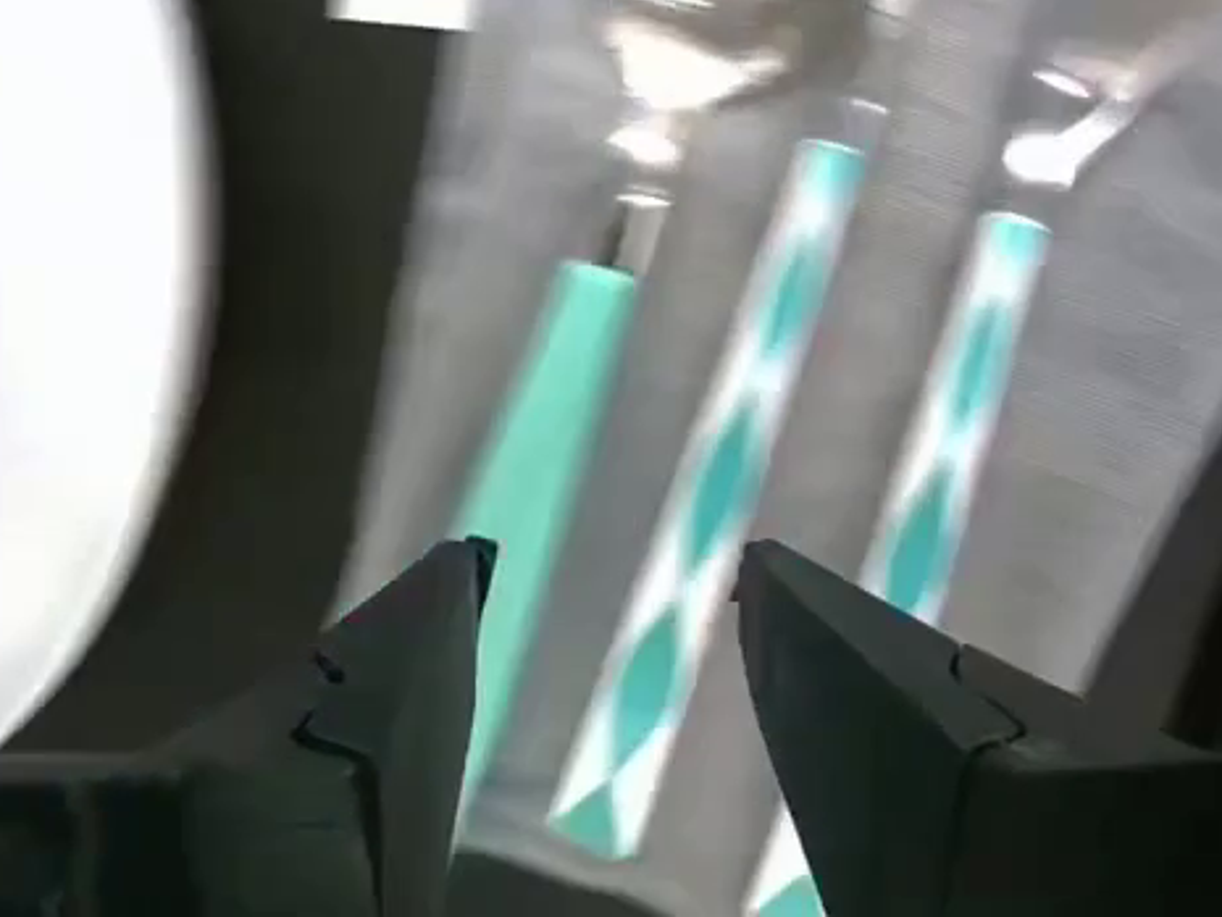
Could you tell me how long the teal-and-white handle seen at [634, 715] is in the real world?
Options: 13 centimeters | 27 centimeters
13 centimeters
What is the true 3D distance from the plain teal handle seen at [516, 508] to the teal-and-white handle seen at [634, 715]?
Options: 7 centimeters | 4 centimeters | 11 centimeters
4 centimeters
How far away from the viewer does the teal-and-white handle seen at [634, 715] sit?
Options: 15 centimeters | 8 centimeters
15 centimeters
